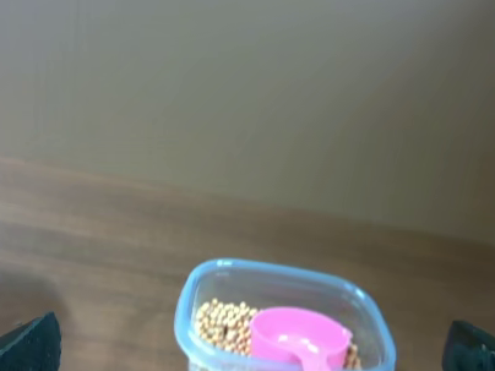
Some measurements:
<question>how far is the pink plastic scoop in front of gripper along the direction its pointing
[A] 274 millimeters [B] 114 millimeters [C] 426 millimeters [D] 177 millimeters</question>
<answer>D</answer>
<question>Does reaching the pink plastic scoop mean moving the hand left or right?
[A] left [B] right</question>
<answer>B</answer>
